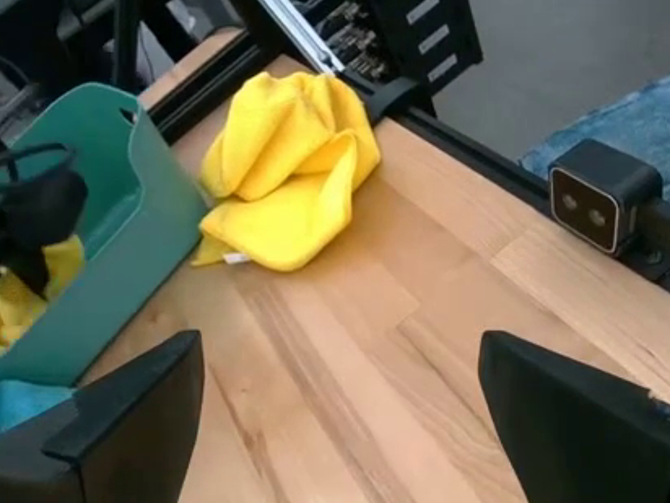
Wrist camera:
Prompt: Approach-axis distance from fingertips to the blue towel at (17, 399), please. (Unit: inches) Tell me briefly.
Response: The approach-axis offset between the TCP and the blue towel at (17, 399) is 8.9 in.

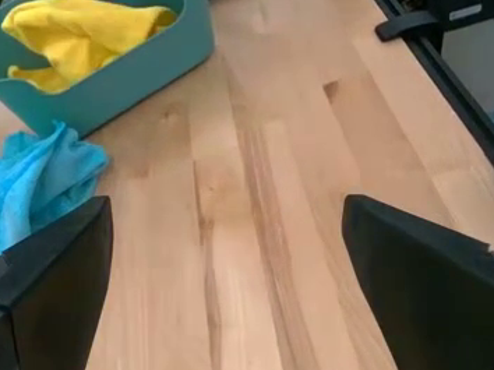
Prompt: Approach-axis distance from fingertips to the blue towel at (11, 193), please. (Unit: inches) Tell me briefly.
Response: The approach-axis offset between the TCP and the blue towel at (11, 193) is 11.1 in.

